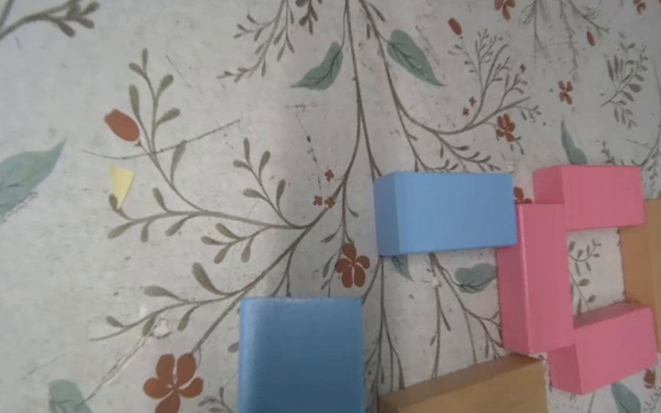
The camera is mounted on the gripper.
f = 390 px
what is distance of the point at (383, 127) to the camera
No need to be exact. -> Estimated at 166 mm.
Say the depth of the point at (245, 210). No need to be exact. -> About 136 mm from the camera.
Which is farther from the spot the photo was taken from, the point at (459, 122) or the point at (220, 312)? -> The point at (459, 122), I'd say.
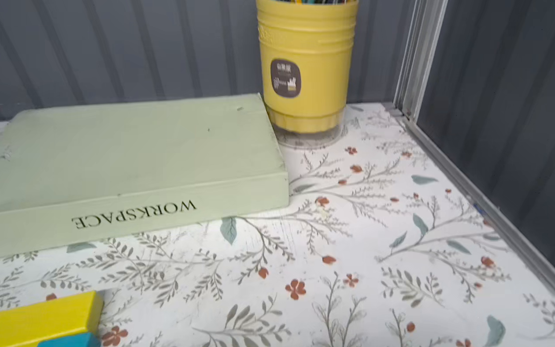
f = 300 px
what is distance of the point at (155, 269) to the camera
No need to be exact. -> Estimated at 258 mm.
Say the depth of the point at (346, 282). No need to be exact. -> About 233 mm from the camera.
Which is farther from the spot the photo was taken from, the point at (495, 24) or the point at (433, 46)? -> The point at (433, 46), I'd say.
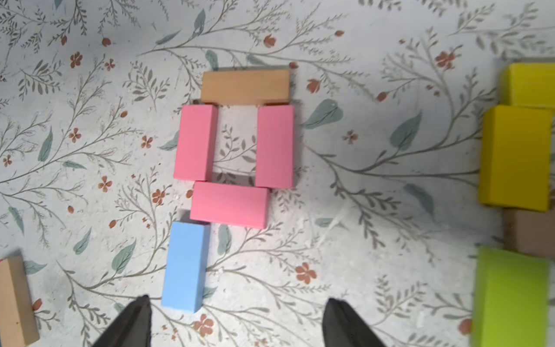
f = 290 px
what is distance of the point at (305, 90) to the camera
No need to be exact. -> Estimated at 245 mm.
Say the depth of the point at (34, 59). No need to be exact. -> About 290 mm from the camera.
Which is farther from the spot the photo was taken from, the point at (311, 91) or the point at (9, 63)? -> The point at (9, 63), I'd say.
